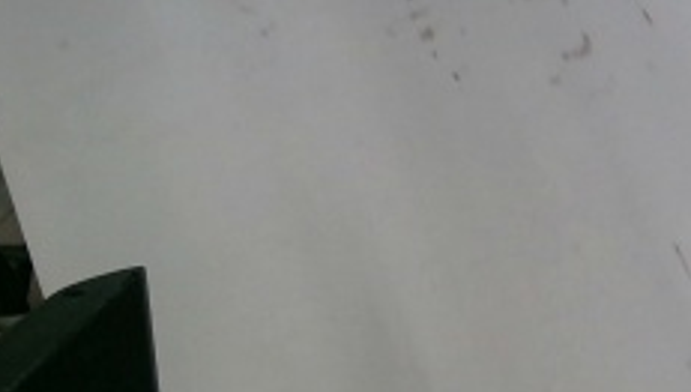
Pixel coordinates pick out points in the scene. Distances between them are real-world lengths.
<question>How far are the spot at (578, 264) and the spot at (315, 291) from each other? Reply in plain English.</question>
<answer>Straight-line distance, the spot at (578, 264) to the spot at (315, 291): 4.1 inches.</answer>
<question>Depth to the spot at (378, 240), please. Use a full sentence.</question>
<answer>From the viewpoint of this photo, the spot at (378, 240) is 10.1 inches away.</answer>
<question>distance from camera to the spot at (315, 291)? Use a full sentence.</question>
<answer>The scene depth at the spot at (315, 291) is 9.9 inches.</answer>
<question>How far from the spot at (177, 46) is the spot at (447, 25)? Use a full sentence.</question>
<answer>Measured in 3D, the distance from the spot at (447, 25) to the spot at (177, 46) is 4.5 inches.</answer>
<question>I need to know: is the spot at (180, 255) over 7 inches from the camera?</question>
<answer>yes</answer>
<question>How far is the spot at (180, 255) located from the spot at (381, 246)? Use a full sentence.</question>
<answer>The vector from the spot at (180, 255) to the spot at (381, 246) has a length of 3.1 inches.</answer>
